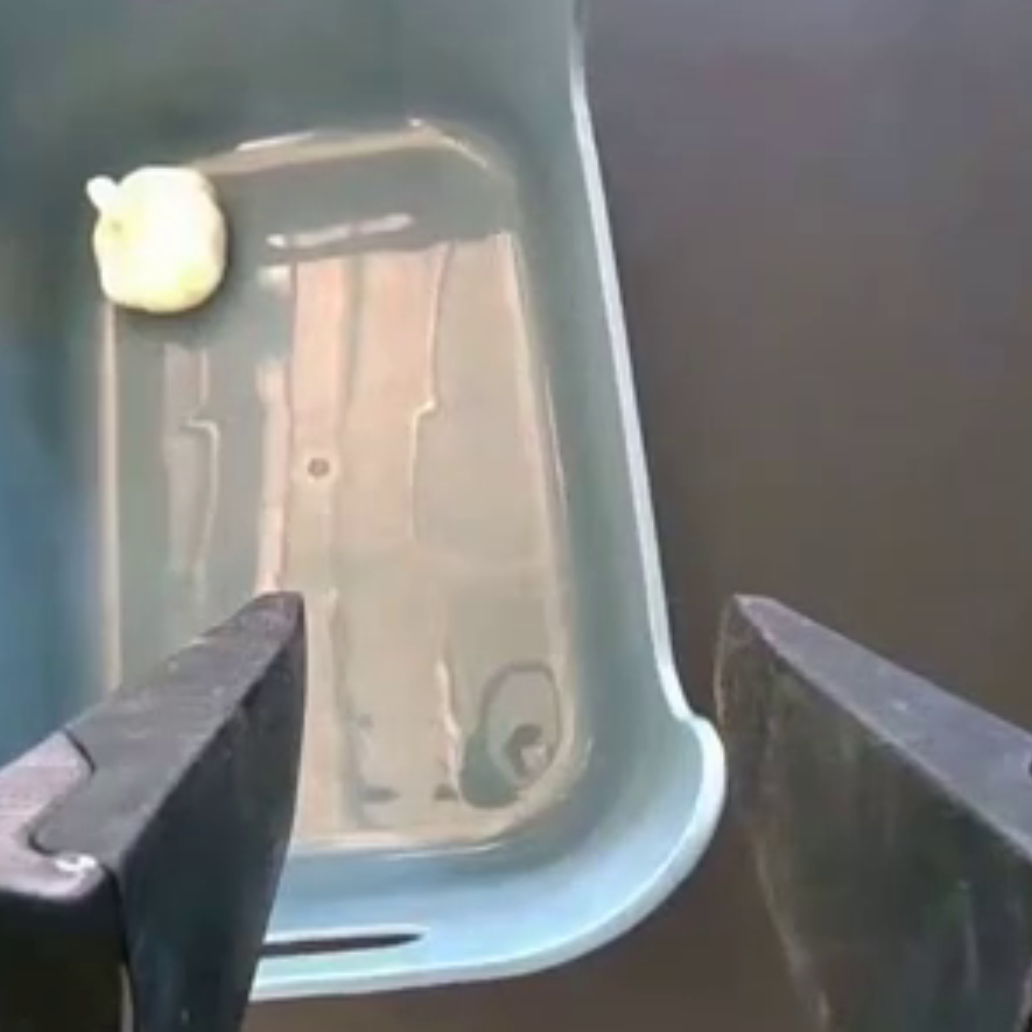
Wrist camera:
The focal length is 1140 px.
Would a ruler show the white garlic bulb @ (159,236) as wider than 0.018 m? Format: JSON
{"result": true}

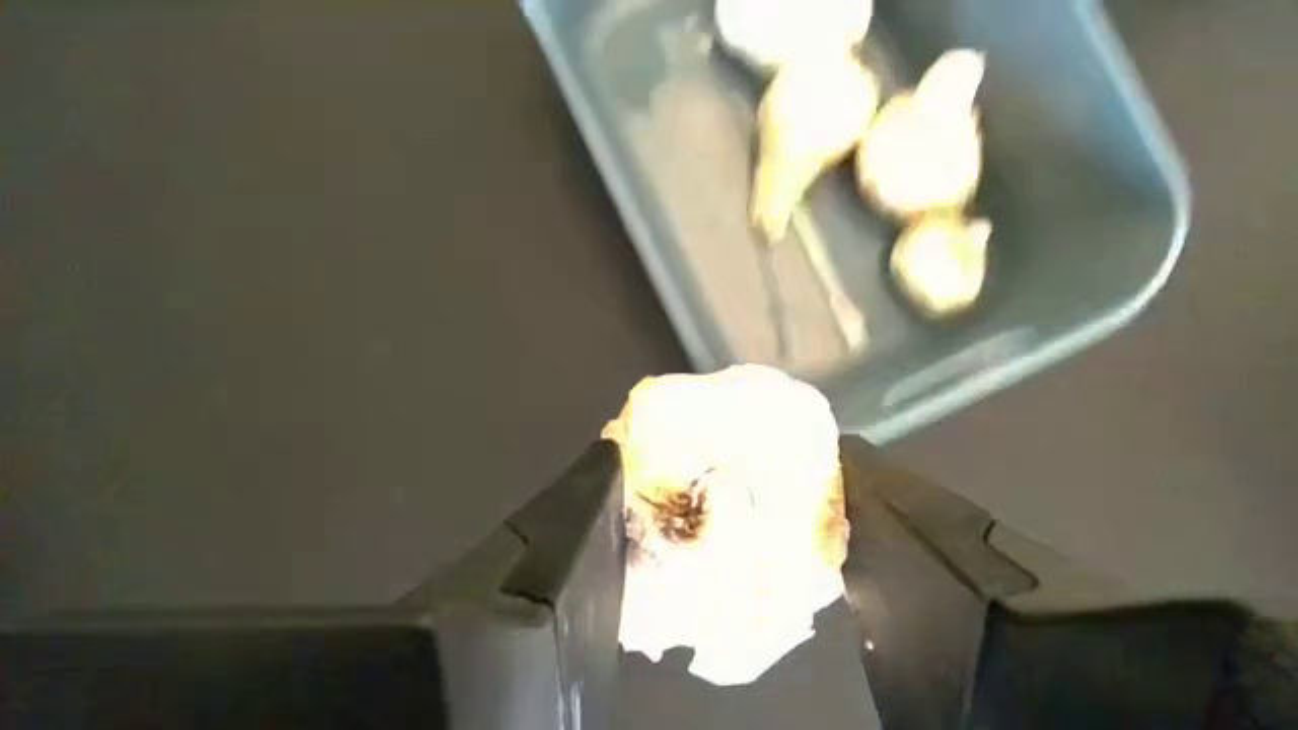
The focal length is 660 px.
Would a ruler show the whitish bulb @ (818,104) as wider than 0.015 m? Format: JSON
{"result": true}

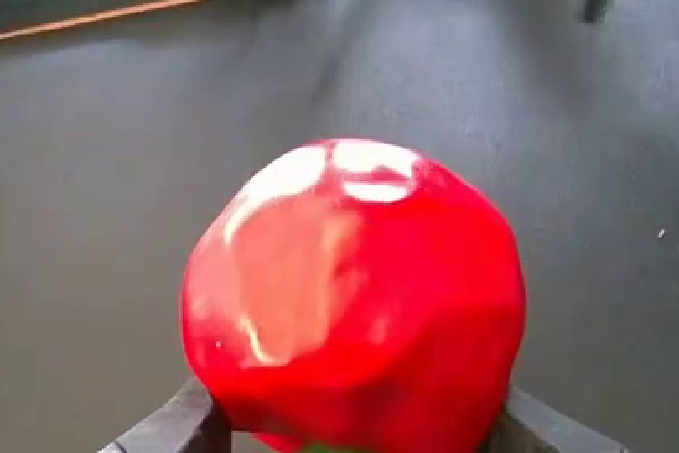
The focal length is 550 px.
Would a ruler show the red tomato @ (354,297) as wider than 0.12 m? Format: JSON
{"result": false}

